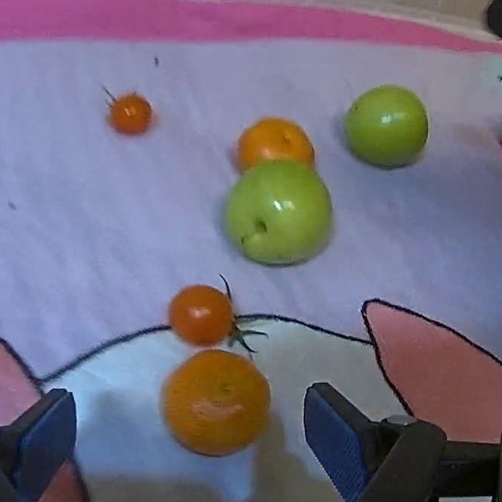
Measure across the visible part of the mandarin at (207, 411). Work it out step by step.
Actual span ~ 3.7 cm
Opposite edges: (174, 439), (257, 370)
Apparent span = sqrt((257 - 174)**2 + (439 - 370)**2) = 108 px
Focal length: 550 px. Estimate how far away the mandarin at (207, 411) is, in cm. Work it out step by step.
Distance from the camera = focal length * actual span / apparent span = 550 * 3.7 / 108 = 18.8 cm
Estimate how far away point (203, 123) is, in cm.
31.4
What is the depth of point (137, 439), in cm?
19.1
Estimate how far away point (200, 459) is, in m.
0.192
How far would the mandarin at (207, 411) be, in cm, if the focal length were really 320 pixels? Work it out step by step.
Distance from the camera = focal length * actual span / apparent span = 320 * 3.7 / 108 = 11.0 cm
